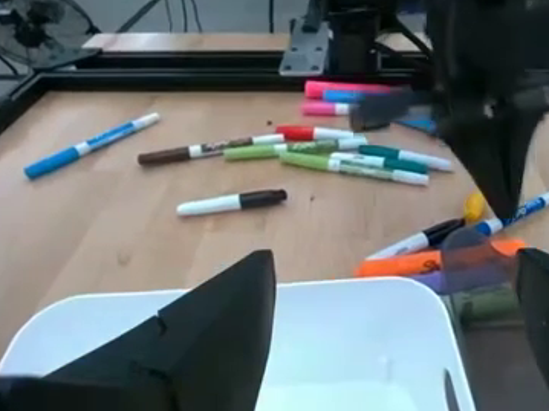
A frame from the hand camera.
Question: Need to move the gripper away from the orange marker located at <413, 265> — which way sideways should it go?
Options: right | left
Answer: left

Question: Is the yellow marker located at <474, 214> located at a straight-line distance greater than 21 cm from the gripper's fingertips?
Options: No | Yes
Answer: Yes

